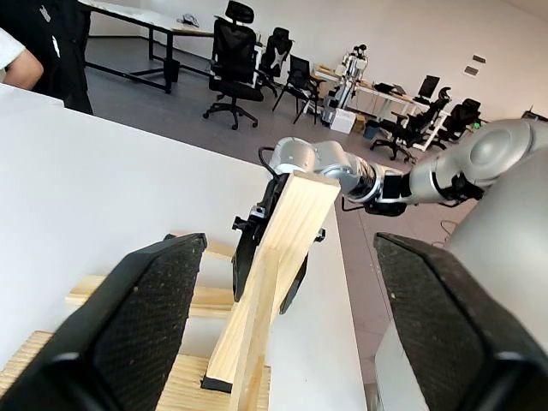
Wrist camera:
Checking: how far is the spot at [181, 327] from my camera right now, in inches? 3.3 in.
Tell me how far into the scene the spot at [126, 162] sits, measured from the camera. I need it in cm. 53.9 cm.
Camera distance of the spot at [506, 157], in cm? 24.4 cm.
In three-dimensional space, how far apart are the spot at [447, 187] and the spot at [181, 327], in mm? 357 mm.
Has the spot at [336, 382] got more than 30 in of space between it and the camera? No.
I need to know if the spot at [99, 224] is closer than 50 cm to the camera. Yes.
